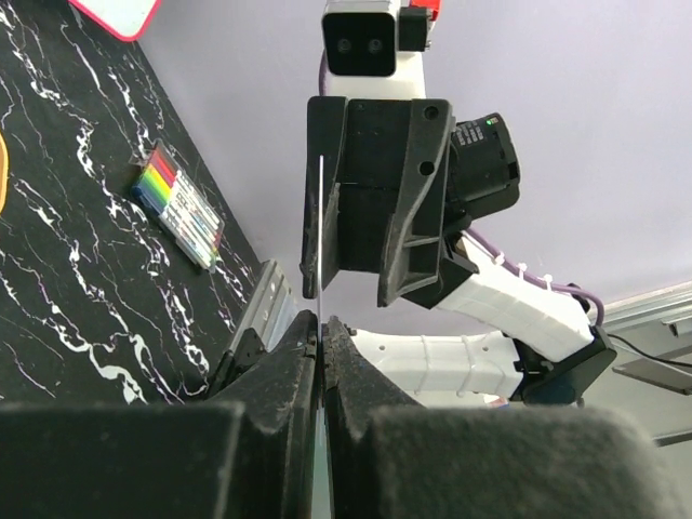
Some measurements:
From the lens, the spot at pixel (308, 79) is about 0.662 m away.
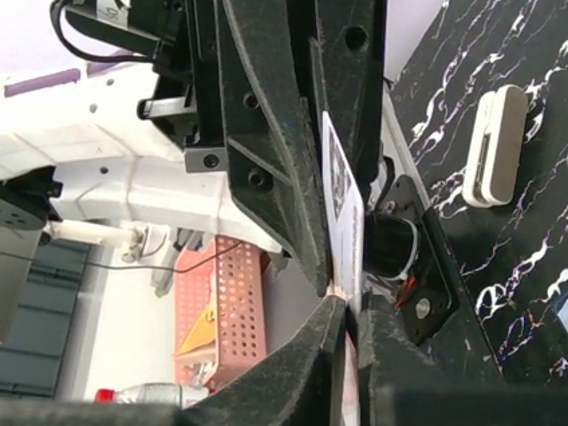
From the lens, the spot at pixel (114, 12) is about 0.279 m away.
